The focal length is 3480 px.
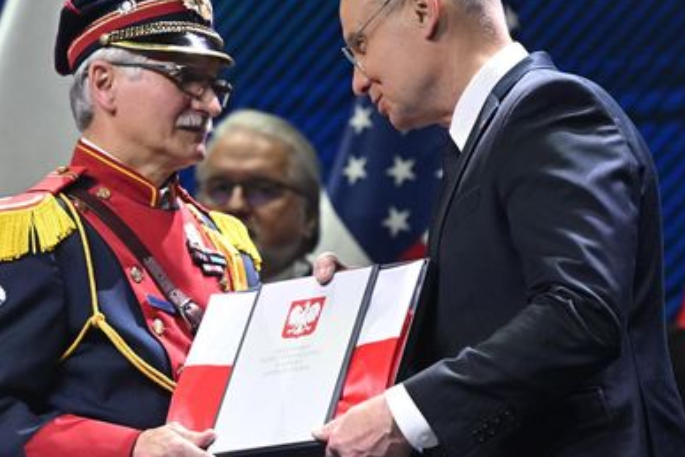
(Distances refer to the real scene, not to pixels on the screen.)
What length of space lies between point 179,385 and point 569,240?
34.0 inches

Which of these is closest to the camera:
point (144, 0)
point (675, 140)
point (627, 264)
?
point (627, 264)

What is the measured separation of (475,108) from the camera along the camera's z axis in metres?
5.05

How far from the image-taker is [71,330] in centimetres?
527

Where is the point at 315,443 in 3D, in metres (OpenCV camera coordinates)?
(-0.04, 0.29, 4.70)

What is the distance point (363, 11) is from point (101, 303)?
0.59 meters

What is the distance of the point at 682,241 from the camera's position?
10.6 metres

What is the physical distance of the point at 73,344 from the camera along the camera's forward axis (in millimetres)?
5255

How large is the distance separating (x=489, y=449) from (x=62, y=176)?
115 centimetres

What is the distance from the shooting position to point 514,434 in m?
4.72

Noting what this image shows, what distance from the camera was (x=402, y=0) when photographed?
516 cm

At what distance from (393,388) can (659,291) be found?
1.65 feet

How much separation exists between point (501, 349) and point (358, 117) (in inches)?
230

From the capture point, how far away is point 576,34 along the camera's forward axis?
35.3 ft

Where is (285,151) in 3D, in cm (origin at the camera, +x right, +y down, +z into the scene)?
(-15, -20, 924)

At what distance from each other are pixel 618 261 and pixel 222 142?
4.82 meters

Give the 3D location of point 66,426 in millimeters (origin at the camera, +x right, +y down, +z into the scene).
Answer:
(-407, 291, 5122)

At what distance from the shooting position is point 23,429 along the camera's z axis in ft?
16.8

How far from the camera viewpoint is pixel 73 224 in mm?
5369

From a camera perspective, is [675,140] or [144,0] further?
[675,140]

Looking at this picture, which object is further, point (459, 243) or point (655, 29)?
point (655, 29)

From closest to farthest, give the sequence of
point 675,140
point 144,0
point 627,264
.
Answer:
point 627,264, point 144,0, point 675,140
